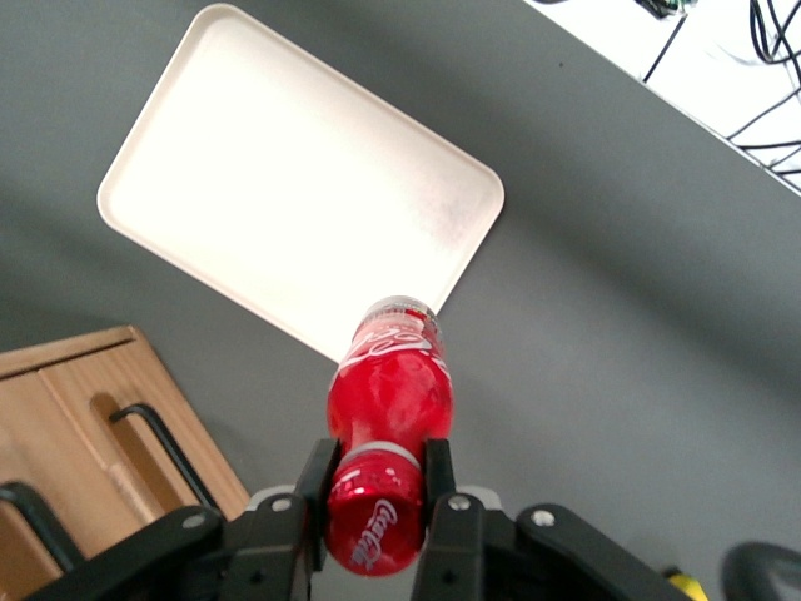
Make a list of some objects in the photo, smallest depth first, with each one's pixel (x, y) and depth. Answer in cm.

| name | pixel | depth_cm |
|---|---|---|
| wooden cabinet | [104, 480] | 37.3 |
| white rectangular tray | [285, 187] | 52.4 |

